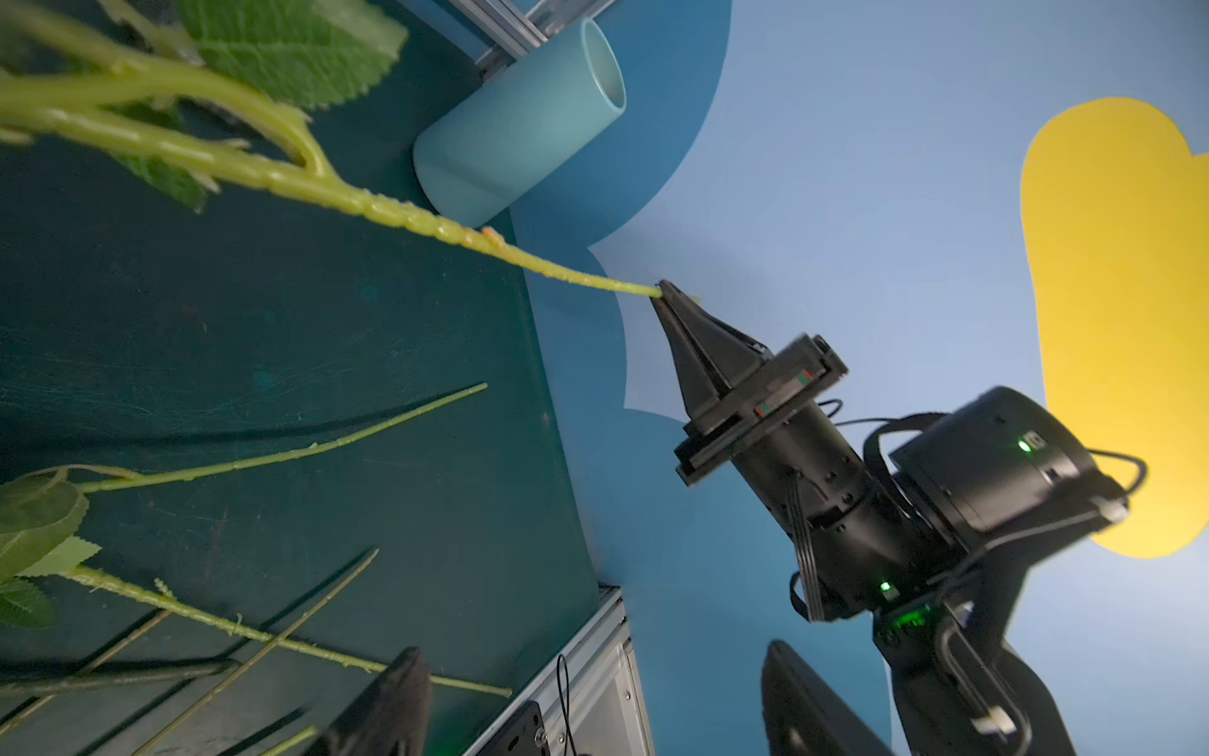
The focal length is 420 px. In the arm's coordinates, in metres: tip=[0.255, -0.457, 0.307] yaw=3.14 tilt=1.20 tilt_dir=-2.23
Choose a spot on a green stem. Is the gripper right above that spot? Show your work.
Green stem: at (312, 450)
Spot straight below the gripper: (174, 613)
Offset right in the image ≈ 0.047 m
Offset up in the image ≈ 0.098 m
Image right, in the arm's axes = (cos(yaw), sin(yaw)) = (cos(3.14), sin(3.14)) = (-1.000, 0.002)
Image up, in the arm's axes = (-sin(yaw), cos(yaw)) = (-0.002, -1.000)
Move = offset right × image right + offset up × image up = 0.047 × (-1.000, 0.002) + 0.098 × (-0.002, -1.000) = (-0.047, -0.098) m
Target = tip + move = (0.255, -0.457) + (-0.047, -0.098) = (0.208, -0.555) m
Distance to move = √((-0.047)² + (-0.098)²) = 0.109 m
Lined up (within 0.02 m)? 0.109 ≥ 0.02, so no
